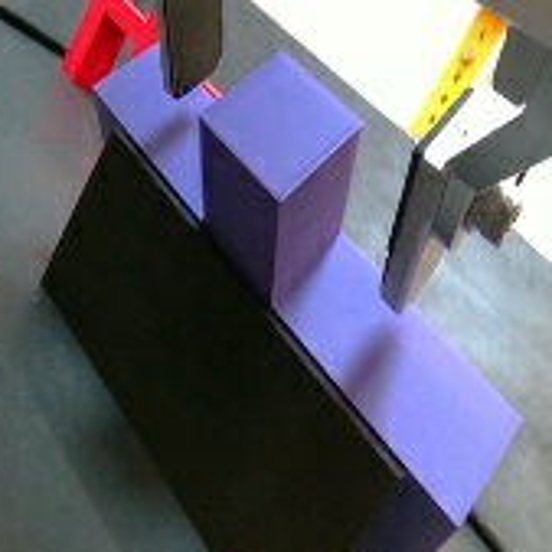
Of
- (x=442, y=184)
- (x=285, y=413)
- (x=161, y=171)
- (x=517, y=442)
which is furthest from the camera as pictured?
(x=517, y=442)

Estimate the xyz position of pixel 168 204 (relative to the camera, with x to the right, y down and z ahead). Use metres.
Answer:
(-0.033, -0.017, 0.156)

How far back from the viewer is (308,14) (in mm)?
714

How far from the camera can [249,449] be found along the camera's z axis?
14.0 centimetres

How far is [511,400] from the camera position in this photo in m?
0.37

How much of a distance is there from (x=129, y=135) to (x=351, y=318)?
8.8 centimetres

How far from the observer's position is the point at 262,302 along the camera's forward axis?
144 mm

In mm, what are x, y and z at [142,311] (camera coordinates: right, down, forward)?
(-42, 8, 157)

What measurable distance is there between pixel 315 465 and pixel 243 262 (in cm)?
4.5

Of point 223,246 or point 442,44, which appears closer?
point 223,246

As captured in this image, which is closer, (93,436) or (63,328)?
(93,436)

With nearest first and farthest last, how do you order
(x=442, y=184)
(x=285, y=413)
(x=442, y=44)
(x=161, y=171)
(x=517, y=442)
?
(x=442, y=184) < (x=285, y=413) < (x=161, y=171) < (x=517, y=442) < (x=442, y=44)

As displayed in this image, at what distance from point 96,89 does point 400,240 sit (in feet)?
0.39

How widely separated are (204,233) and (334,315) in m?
0.04

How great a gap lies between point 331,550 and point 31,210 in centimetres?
15.8

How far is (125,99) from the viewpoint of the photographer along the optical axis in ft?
0.58

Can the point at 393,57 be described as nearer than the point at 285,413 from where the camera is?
No

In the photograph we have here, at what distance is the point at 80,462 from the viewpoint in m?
0.13

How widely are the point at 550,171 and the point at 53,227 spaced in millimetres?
545

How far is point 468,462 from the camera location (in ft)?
0.42

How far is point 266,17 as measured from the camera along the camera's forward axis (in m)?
0.56

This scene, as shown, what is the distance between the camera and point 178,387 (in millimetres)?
150

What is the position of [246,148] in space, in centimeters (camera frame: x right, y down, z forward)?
(-0.7, -2.3, 12.4)
